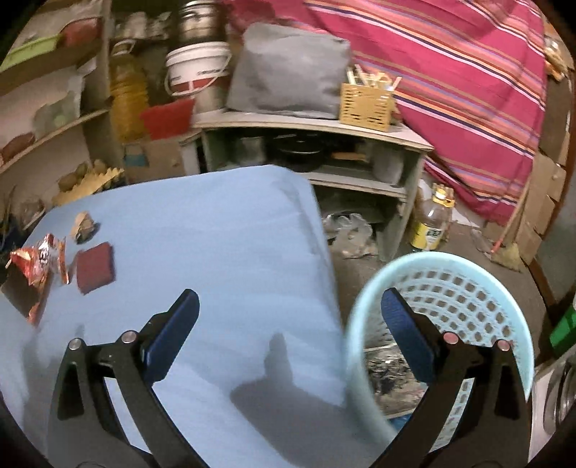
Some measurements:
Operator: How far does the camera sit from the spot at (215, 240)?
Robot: 287 millimeters
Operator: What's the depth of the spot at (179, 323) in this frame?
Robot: 83 millimeters
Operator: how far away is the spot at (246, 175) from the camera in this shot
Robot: 437 millimeters
